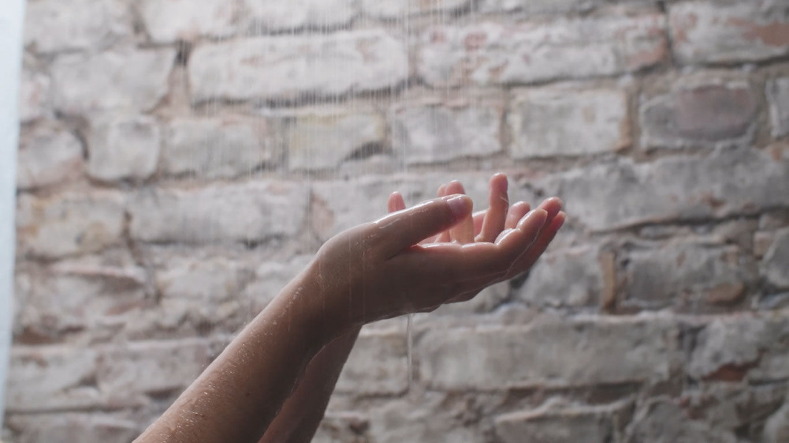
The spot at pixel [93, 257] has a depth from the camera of 83.0 centimeters.
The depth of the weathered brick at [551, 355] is 75.6 centimeters.
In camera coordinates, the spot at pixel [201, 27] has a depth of 84.8 centimeters.
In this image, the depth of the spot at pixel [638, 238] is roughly 76.8 centimeters.
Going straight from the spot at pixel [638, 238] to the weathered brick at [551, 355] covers 14.4 centimeters.
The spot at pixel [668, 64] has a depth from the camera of 78.8 centimeters.
